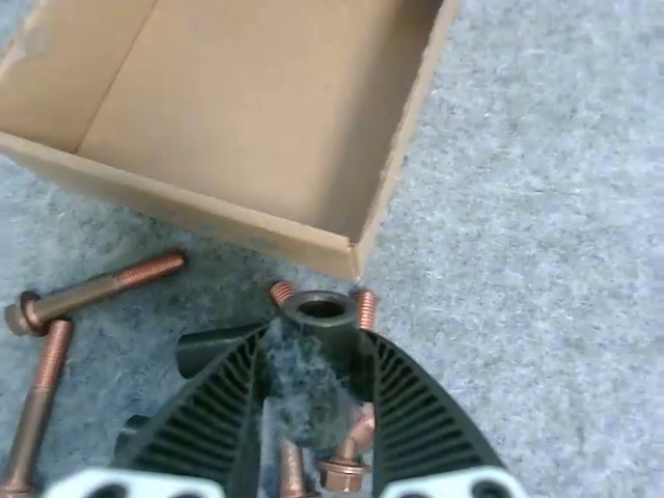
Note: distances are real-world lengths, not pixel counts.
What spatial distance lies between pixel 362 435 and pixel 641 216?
0.14m

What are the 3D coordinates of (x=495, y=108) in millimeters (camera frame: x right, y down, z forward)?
(69, -64, 213)

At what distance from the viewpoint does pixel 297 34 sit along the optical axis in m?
0.23

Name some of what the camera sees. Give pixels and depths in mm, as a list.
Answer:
- sleeve [321,309]: 122 mm

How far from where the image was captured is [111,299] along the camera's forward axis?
0.681 ft

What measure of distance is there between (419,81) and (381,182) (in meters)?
0.04

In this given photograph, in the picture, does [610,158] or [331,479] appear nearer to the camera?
[331,479]

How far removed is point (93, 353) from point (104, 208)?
66 mm

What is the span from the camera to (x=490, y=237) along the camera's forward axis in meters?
0.20

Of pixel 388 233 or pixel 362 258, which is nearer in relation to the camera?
pixel 362 258

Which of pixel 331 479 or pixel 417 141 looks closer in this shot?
pixel 331 479

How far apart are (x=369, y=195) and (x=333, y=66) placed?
0.07 m

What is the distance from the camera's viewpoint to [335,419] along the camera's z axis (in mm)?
111

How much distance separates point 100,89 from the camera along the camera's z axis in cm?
22.3

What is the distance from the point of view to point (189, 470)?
3.15 inches

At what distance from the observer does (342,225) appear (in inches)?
8.02

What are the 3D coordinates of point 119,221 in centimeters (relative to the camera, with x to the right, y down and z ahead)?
(-10.3, -1.3, 21.7)

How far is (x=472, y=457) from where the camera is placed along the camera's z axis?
8.2cm
